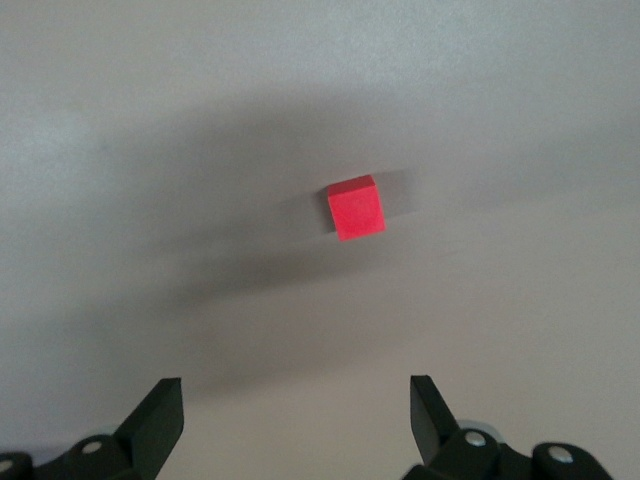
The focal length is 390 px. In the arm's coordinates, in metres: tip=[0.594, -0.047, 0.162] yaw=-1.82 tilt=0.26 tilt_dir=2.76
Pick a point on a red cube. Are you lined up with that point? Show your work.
Red cube: at (354, 199)
Going straight down, the gripper lands at: (314, 238)
Offset right in the image ≈ 0.030 m
Offset up in the image ≈ 0.043 m
Image right, in the arm's axes = (cos(yaw), sin(yaw)) = (cos(-1.82), sin(-1.82)) = (-0.247, -0.969)
Image up, in the arm's axes = (-sin(yaw), cos(yaw)) = (0.969, -0.247)
Move = offset right × image right + offset up × image up = 0.030 × (-0.247, -0.969) + 0.043 × (0.969, -0.247) = (0.034, -0.040) m
Target = tip + move = (0.594, -0.047) + (0.034, -0.040) = (0.628, -0.087) m
Length of the move = √(0.034² + (-0.040)²) = 0.052 m
Lined up (within 0.02 m)? 0.052 ≥ 0.02, so no
